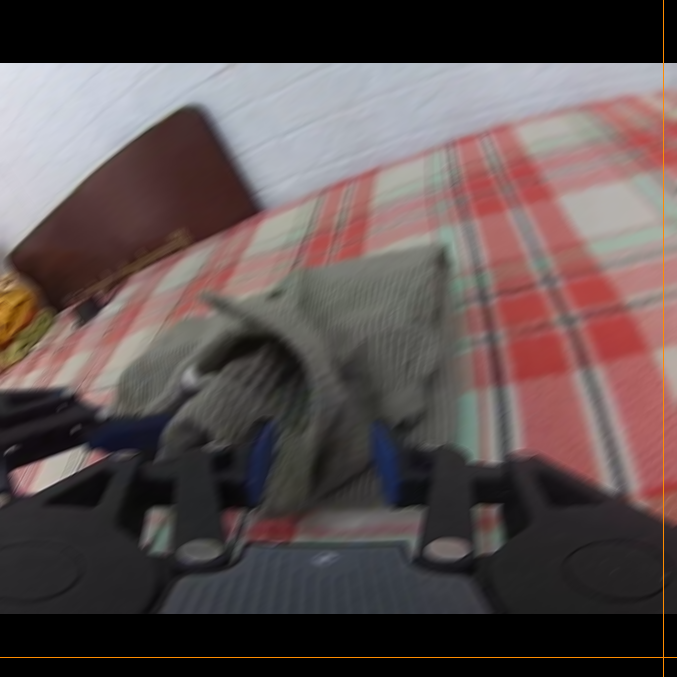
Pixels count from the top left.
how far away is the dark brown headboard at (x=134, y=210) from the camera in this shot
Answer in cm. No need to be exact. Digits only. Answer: 77
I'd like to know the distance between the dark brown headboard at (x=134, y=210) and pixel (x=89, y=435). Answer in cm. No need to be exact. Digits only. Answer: 73
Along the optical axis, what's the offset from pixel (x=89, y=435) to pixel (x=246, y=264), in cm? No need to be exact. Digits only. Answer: 38
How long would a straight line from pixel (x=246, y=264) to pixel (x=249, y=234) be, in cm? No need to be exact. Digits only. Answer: 11
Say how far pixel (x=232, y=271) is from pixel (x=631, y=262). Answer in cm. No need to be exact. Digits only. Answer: 48
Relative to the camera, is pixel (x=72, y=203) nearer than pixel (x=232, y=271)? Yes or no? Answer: No
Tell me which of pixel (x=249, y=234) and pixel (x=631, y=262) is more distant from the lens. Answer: pixel (x=249, y=234)
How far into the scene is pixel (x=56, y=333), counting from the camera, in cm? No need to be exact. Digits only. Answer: 89
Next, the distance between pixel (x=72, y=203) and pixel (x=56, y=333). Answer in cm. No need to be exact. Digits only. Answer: 33
